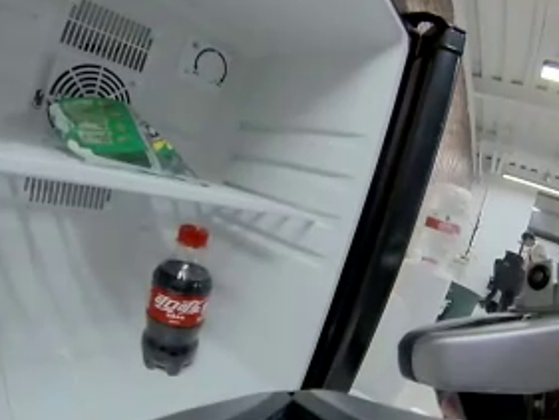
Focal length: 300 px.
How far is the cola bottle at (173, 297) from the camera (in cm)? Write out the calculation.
True span ≈ 4.9 cm
Endpoints: (153, 292), (203, 305)
Span in pixels = √((203 - 153)² + (305 - 292)²) = 52 px
Depth = focal length × true span / span in pixels = 300 × 4.9 / 52 = 28.3 cm
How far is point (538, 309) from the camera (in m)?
0.151
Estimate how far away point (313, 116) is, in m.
0.290
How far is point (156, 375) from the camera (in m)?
0.288
